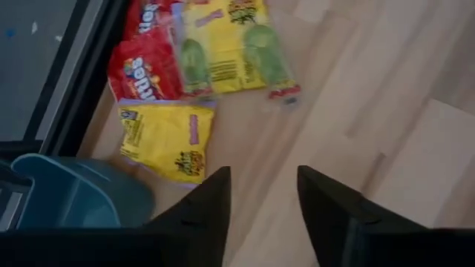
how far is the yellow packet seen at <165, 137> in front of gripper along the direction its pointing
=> About 3.4 inches
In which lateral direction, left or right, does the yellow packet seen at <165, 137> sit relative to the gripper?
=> Left
